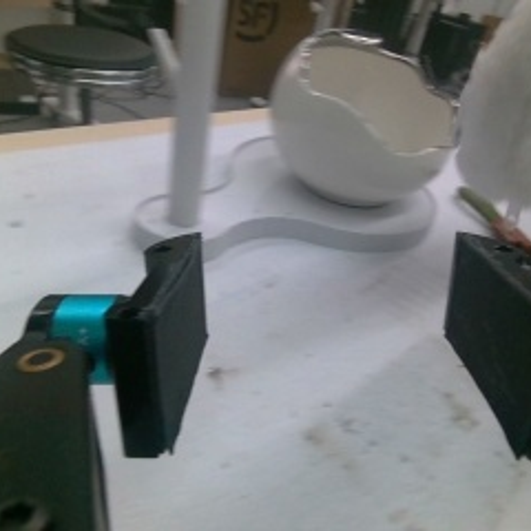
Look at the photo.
Would a gripper starting at the left edge of the image have less or more risk of hitting the white bowl @ 377,140 than one at the right edge?

less

With 12 o'clock as straight ahead, which is closer to the direction of the white bowl @ 377,140 for a viewer in front of the camera looking back at it: 3 o'clock or 9 o'clock?

9 o'clock

